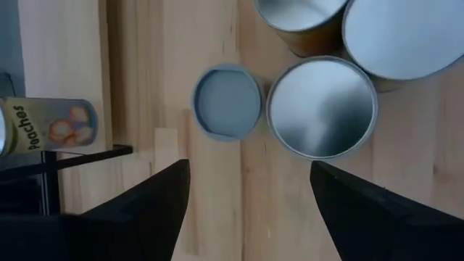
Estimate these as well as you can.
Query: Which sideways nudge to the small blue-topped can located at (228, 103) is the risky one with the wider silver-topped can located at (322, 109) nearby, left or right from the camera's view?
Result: right
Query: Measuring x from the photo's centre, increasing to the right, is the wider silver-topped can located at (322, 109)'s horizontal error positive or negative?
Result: positive
